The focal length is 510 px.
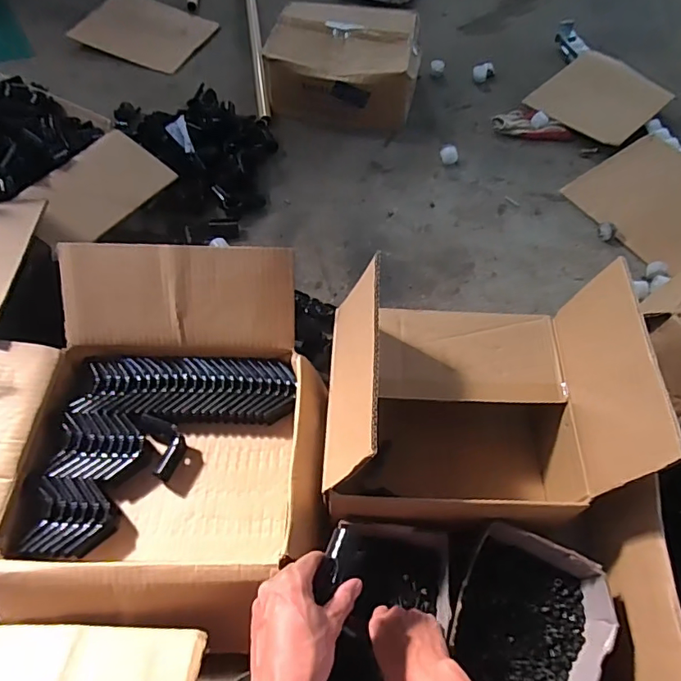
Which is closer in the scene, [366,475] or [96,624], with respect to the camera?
[96,624]

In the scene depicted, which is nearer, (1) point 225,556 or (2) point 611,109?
(1) point 225,556

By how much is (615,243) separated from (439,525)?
27.60 inches

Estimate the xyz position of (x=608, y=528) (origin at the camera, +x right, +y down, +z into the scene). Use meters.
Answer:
(0.350, 0.247, 0.640)

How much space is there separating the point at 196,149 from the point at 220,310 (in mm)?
515

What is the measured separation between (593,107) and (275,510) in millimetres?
1122

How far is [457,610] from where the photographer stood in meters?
0.550

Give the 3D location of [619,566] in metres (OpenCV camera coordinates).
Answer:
(0.342, 0.277, 0.597)

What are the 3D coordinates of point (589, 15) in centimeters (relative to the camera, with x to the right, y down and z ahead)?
(69.3, -90.2, 142.1)

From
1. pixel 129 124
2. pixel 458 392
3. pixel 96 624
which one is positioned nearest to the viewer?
pixel 96 624

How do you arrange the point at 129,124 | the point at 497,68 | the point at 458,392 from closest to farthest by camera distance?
the point at 458,392 < the point at 129,124 < the point at 497,68

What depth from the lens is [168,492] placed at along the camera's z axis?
64.0 cm

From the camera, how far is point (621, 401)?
1.822 feet

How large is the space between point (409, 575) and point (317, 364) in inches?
12.84

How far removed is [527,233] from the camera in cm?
100.5

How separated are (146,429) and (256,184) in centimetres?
58.8

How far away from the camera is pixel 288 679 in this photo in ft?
1.218

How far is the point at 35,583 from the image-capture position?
533 mm

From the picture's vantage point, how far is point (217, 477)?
65.3 cm

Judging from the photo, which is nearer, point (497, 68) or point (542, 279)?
point (542, 279)

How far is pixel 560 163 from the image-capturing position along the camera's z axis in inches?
43.88

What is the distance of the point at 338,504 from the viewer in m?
0.598

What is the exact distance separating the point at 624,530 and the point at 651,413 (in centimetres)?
20.0
